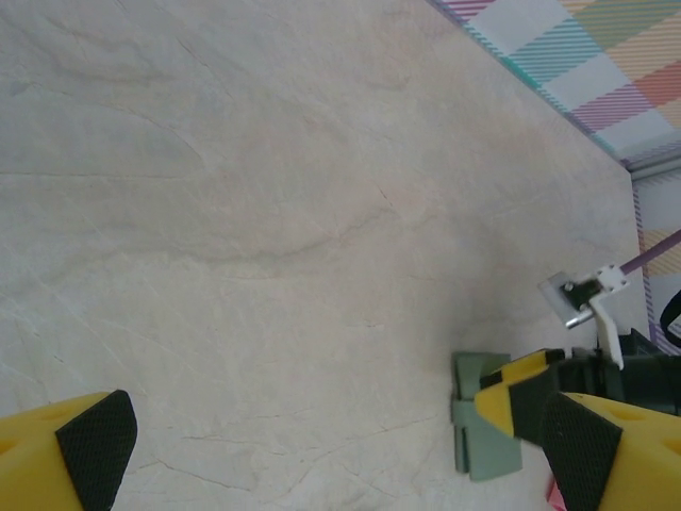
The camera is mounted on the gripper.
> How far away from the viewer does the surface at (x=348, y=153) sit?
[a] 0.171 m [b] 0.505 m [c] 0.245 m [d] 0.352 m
[d] 0.352 m
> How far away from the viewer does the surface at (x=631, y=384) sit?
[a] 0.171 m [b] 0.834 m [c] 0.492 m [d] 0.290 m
[d] 0.290 m
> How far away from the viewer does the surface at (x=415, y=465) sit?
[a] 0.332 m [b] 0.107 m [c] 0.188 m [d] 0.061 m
[a] 0.332 m
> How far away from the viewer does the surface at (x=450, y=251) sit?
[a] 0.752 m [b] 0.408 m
[b] 0.408 m
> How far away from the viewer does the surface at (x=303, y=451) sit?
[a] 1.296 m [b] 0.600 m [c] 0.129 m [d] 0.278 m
[d] 0.278 m
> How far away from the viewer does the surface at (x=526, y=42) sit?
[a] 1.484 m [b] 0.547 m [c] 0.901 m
[b] 0.547 m
